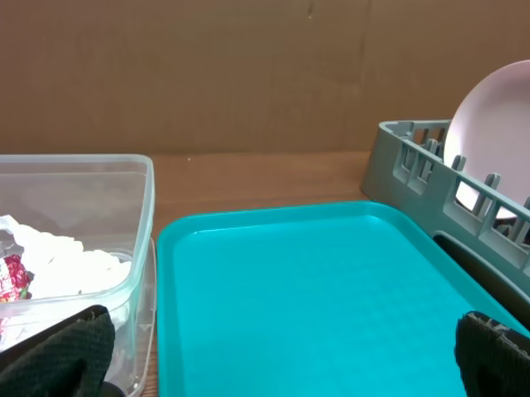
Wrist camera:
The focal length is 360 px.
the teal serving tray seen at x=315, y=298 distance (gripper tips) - 24.7 cm
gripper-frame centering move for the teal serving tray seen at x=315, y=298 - 2.7 cm to the right, then 15.7 cm down
